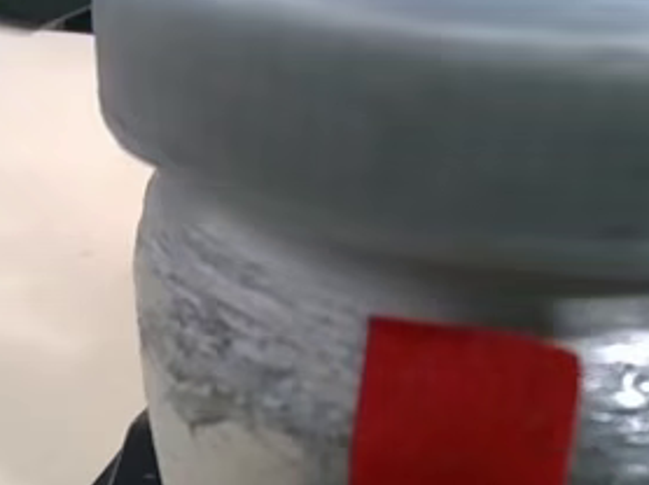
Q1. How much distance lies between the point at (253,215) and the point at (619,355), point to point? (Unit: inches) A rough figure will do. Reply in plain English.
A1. Best guess: 1 inch.

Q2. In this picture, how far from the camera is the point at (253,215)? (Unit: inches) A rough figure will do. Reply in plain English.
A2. It's 2 inches away.

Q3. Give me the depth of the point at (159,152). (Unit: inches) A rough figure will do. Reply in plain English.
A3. Around 2 inches.

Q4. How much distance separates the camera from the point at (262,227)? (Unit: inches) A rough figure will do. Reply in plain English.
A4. Depth: 2 inches.

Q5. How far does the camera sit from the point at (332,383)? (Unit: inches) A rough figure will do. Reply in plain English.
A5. 2 inches.

